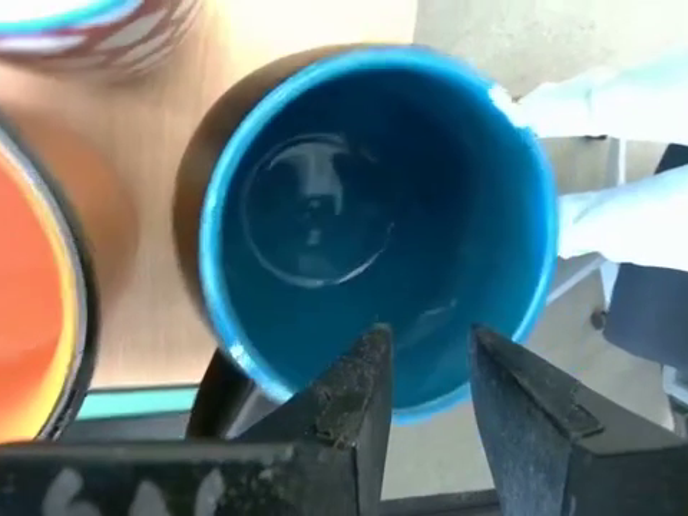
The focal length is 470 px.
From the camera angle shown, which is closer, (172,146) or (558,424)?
(558,424)

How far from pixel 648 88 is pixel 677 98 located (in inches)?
1.62

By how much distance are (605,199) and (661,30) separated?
86.0 centimetres

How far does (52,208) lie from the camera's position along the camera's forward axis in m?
0.09

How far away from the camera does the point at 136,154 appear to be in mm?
186

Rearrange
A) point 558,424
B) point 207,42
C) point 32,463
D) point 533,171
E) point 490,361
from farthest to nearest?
point 207,42 > point 533,171 > point 490,361 > point 558,424 > point 32,463

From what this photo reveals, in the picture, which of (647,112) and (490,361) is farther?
(647,112)

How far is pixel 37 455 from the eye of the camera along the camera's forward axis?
37 mm

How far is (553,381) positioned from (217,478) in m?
0.06

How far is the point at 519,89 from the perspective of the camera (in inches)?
42.37

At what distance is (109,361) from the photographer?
19.4 centimetres

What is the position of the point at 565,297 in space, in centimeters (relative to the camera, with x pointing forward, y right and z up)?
(112.1, 56.0, -10.0)

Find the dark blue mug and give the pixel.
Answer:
(373,215)

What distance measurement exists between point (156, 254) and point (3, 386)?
2.59 inches

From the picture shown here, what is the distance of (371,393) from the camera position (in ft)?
0.23

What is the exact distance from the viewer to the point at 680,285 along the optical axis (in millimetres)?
688

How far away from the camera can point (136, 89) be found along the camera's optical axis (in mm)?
182

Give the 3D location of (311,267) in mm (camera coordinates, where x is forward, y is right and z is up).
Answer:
(193, -13, -4)
